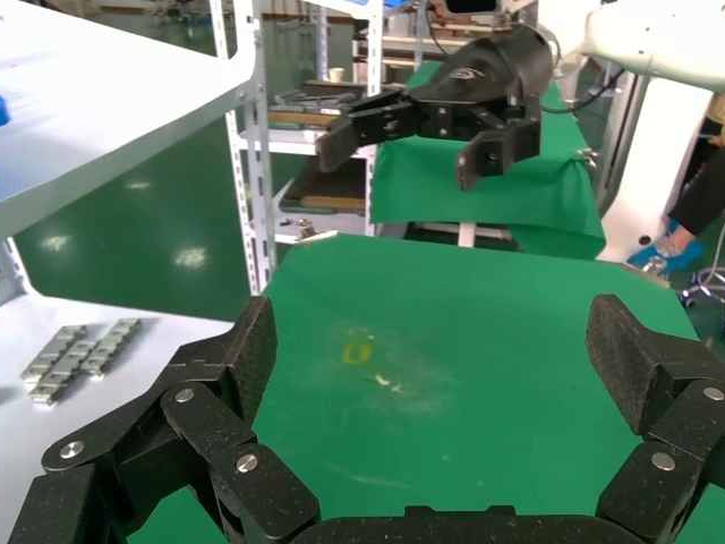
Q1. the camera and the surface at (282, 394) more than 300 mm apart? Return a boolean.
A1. True

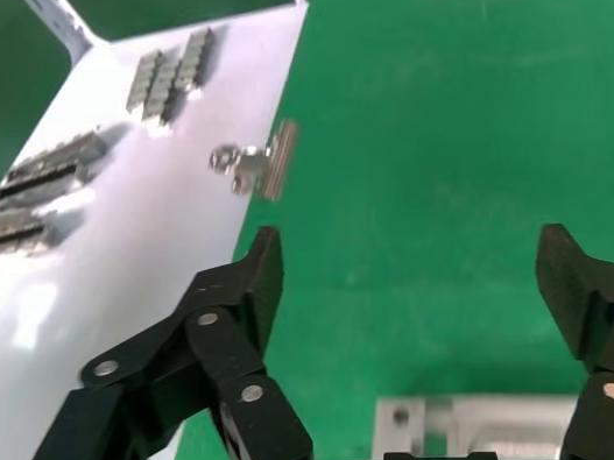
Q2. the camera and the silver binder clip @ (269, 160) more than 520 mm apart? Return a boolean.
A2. False

